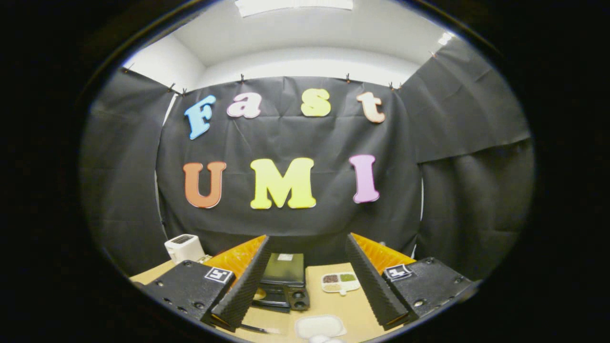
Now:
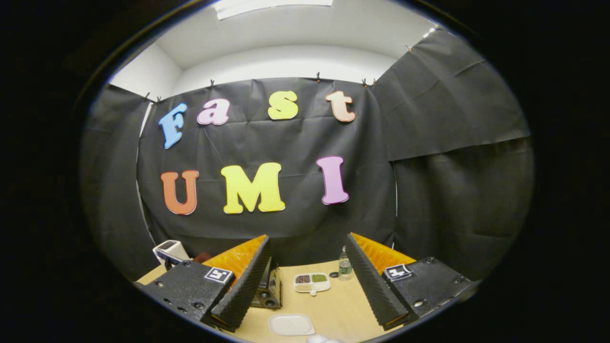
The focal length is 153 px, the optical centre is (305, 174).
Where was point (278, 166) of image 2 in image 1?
[311, 161]
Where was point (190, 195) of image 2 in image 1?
[215, 187]
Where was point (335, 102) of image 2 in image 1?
[365, 103]
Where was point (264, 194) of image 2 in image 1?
[295, 190]
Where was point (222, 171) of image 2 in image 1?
[251, 164]
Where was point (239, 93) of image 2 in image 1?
[271, 88]
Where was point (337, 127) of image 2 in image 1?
[368, 127]
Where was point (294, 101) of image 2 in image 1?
[327, 99]
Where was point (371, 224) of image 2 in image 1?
[398, 224]
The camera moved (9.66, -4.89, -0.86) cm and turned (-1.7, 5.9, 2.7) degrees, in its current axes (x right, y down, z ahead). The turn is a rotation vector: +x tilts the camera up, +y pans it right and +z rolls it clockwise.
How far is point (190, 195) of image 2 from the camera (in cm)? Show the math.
Match in image 1: (215, 187)
Lens distortion: too large to triangulate
Depth: about 70.7 cm
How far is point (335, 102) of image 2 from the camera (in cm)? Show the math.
Match in image 1: (365, 103)
Lens distortion: too large to triangulate
Depth: about 93.0 cm
